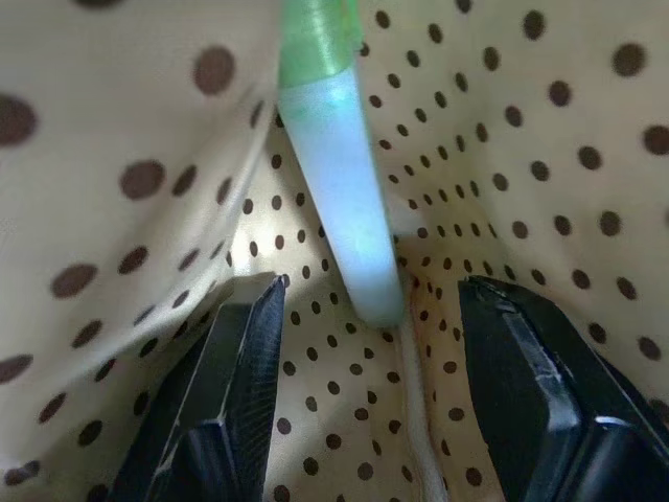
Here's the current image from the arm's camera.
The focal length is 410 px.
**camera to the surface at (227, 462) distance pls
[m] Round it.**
About 0.06 m from the camera.

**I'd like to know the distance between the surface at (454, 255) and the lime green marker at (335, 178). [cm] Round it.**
I get 4 cm.

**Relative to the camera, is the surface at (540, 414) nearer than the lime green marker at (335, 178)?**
Yes.

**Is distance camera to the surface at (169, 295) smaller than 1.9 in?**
No.

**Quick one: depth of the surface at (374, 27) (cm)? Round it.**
I'd estimate 8 cm.

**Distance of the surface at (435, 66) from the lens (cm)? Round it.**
The surface at (435, 66) sits about 8 cm away.

